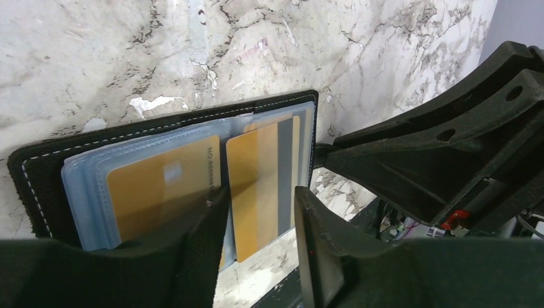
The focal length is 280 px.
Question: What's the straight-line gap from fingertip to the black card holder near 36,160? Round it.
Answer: 9 cm

